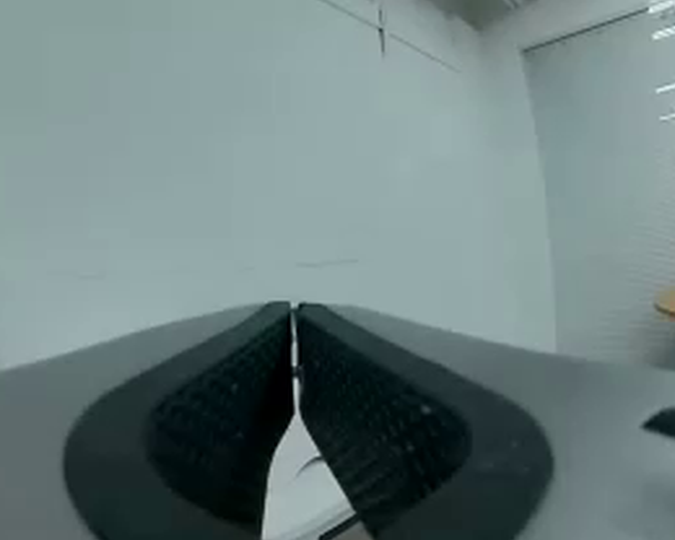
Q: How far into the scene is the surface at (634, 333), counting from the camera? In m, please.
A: 2.31 m
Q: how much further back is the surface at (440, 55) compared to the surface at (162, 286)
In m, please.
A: 1.13 m
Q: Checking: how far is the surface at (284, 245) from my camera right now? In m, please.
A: 1.31 m
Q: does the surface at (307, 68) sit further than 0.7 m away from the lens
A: Yes
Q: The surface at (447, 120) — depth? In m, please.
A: 2.14 m
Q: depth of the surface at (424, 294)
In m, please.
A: 1.92 m
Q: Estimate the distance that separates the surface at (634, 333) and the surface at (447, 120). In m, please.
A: 1.79 m
